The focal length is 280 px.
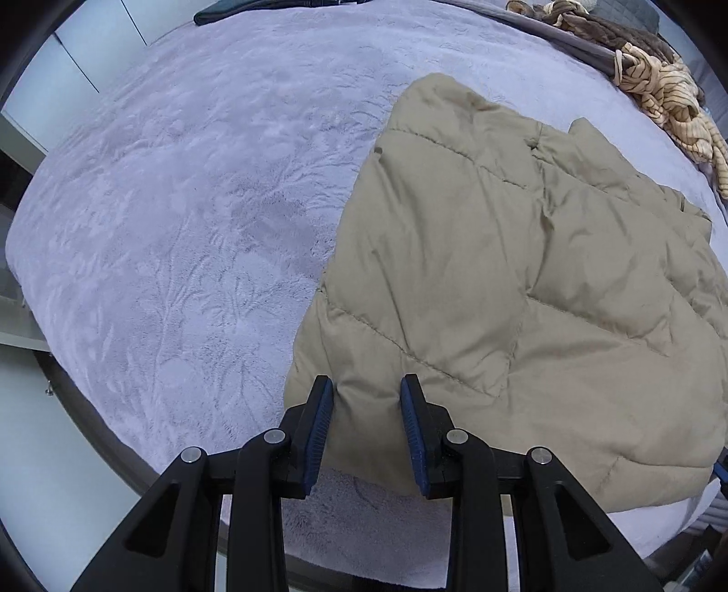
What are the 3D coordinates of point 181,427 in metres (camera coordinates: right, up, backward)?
(-0.128, -0.080, -0.151)

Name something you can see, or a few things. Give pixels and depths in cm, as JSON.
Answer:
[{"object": "jacket", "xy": [501, 283], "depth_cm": 12.7}, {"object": "bed", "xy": [182, 228], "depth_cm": 18.6}]

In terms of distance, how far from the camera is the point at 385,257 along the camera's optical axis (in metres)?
0.13

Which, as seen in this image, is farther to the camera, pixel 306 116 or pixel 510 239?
pixel 306 116

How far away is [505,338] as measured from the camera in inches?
5.03

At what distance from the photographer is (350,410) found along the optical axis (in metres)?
0.12

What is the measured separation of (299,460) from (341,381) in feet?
0.17

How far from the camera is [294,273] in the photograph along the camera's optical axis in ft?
0.60

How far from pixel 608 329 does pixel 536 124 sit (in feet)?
0.53

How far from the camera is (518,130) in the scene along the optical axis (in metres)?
0.15

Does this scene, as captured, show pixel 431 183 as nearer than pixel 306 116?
Yes

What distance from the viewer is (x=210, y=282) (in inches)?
6.99

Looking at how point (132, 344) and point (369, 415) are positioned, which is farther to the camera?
point (132, 344)

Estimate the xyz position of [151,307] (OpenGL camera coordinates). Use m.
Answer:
(-0.167, 0.003, -0.171)

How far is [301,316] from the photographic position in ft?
0.57

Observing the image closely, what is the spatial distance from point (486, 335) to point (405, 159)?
102mm

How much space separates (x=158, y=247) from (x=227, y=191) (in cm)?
7.5

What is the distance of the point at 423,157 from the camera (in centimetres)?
13.7
